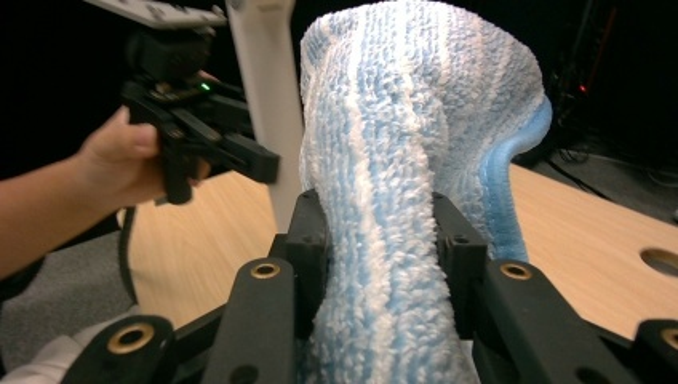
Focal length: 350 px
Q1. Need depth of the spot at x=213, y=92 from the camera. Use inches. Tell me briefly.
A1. From the lens, the spot at x=213, y=92 is about 11.0 inches away.

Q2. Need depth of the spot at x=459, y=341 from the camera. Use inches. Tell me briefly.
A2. From the lens, the spot at x=459, y=341 is about 2.7 inches away.

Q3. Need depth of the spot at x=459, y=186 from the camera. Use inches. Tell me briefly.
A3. From the lens, the spot at x=459, y=186 is about 4.4 inches away.

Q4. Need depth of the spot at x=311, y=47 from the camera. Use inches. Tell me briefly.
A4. From the lens, the spot at x=311, y=47 is about 4.5 inches away.

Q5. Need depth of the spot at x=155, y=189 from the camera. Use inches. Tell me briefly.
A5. From the lens, the spot at x=155, y=189 is about 11.8 inches away.

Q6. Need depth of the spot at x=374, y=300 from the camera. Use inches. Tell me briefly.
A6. From the lens, the spot at x=374, y=300 is about 2.7 inches away.

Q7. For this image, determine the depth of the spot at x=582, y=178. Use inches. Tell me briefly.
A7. The spot at x=582, y=178 sits 66.7 inches from the camera.

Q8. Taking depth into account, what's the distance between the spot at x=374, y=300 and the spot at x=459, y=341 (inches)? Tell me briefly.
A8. distance from the spot at x=374, y=300 to the spot at x=459, y=341 is roughly 0.8 inches

